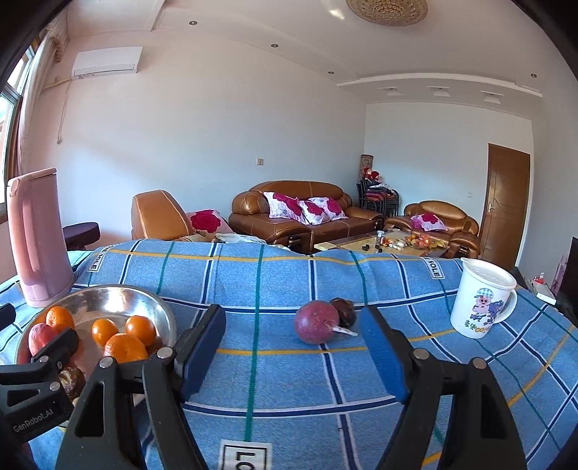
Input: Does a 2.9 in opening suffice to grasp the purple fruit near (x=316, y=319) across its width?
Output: Yes.
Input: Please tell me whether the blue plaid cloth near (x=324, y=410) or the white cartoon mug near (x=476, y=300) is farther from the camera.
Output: The white cartoon mug.
